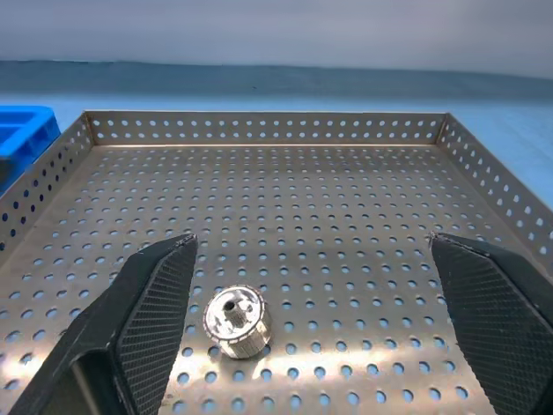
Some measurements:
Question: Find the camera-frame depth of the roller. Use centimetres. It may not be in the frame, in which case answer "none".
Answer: 19

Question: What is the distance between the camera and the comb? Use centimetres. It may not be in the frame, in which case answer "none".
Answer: none

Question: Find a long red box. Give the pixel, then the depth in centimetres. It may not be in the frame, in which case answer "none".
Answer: none

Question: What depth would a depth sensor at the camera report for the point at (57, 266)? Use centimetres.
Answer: 26

